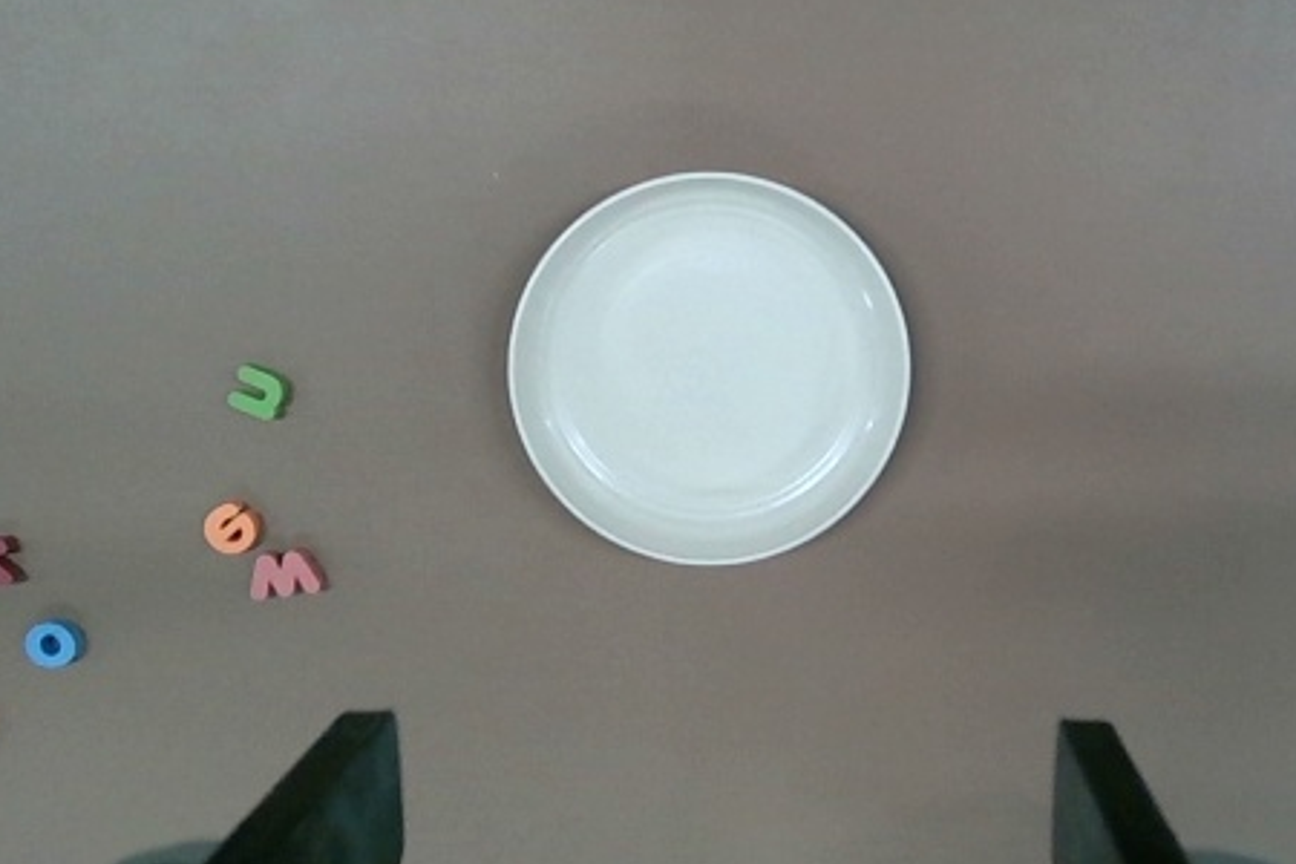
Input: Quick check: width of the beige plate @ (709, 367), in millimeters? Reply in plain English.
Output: The beige plate @ (709, 367) is approximately 200 millimeters in width.
